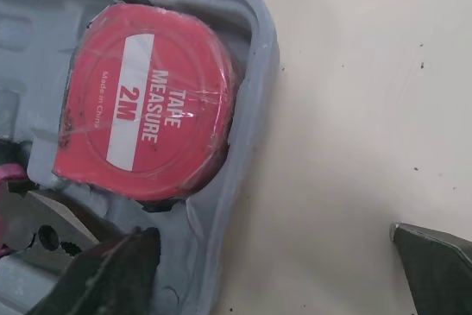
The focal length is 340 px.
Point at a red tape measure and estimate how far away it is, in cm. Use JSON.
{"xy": [152, 113], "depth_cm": 9.5}
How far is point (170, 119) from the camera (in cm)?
9.3
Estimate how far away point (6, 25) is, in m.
0.131
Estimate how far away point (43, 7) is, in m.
0.121
